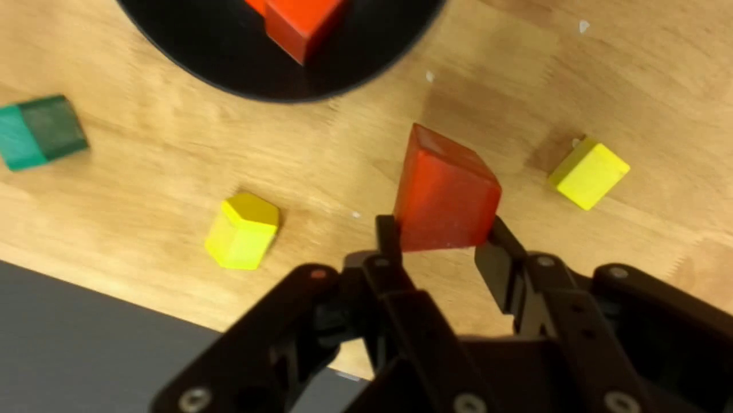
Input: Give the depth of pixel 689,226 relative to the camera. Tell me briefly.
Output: Pixel 689,226 appears at a camera distance of 29.6 cm.
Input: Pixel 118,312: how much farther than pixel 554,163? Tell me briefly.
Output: Relative to the camera, pixel 118,312 is deeper than pixel 554,163 by 8.8 cm.
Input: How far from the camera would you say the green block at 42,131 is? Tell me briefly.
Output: The z-distance from the camera to the green block at 42,131 is 25.7 cm.
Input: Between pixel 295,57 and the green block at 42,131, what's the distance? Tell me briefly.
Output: The Euclidean distance from pixel 295,57 to the green block at 42,131 measures 16.3 cm.
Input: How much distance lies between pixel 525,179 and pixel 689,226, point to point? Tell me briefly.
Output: A string stretched from pixel 525,179 to pixel 689,226 would measure 12.3 cm.
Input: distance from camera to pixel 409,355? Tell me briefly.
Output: Pixel 409,355 is at a depth of 8.1 cm.
